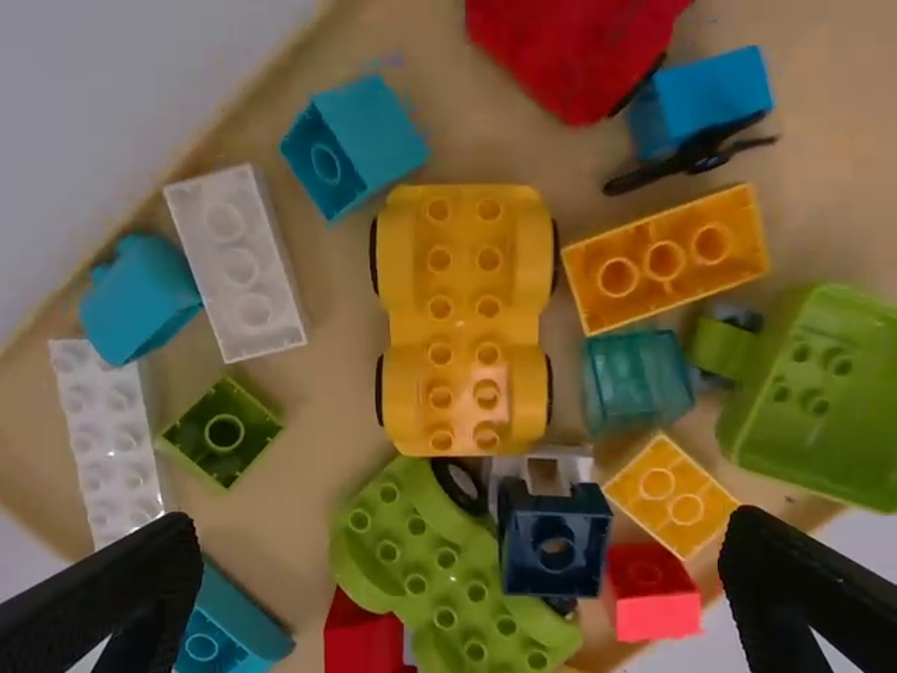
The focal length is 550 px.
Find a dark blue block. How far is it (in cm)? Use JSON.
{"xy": [552, 536], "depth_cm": 17.7}
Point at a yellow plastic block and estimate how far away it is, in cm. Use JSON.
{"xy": [693, 251], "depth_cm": 18.5}
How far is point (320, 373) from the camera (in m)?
0.218
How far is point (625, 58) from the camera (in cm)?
15.9
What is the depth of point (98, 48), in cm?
19.0
